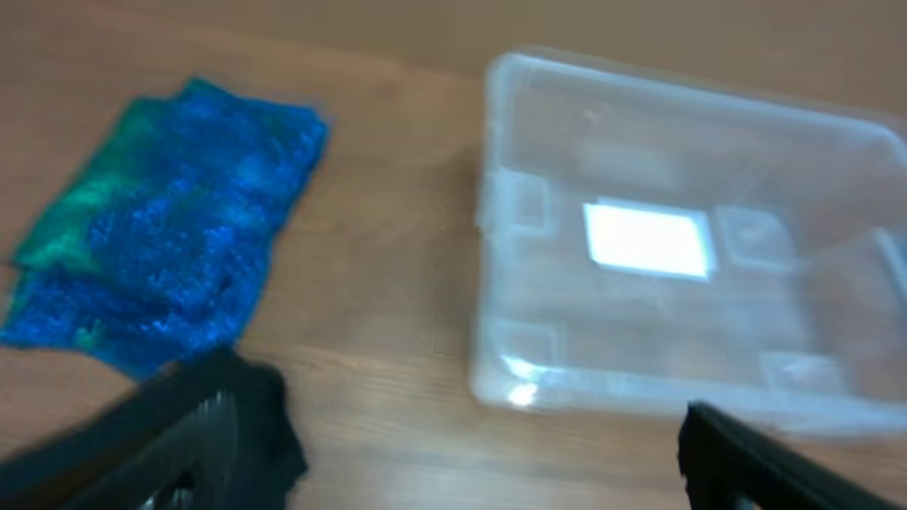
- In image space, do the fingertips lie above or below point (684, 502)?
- Above
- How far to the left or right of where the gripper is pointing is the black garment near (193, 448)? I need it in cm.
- Left 4.6 cm
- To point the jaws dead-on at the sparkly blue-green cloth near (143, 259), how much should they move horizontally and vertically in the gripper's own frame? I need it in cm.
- Left 22.7 cm and down 7.6 cm
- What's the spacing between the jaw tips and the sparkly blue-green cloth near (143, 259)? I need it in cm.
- Roughly 32.9 cm
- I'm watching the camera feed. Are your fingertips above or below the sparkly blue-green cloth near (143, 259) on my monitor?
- Below
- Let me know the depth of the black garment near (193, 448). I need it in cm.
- Roughly 8.1 cm
